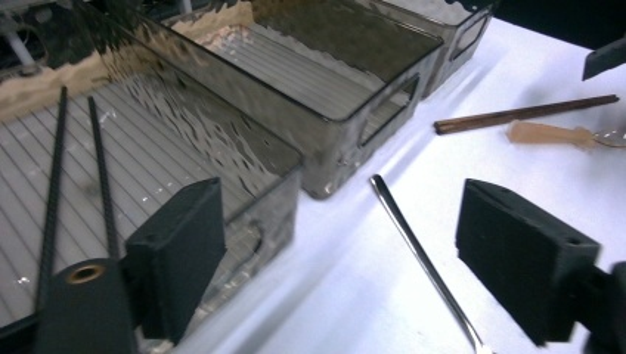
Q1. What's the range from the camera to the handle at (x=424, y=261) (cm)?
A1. around 21.6 cm

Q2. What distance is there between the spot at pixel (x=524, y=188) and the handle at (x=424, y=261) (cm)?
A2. around 12.7 cm

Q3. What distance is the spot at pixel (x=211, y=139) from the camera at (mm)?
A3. around 227 mm

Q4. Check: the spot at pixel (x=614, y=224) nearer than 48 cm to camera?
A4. yes

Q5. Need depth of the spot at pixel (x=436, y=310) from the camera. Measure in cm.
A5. around 19.6 cm

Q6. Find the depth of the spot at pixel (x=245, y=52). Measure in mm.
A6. around 364 mm

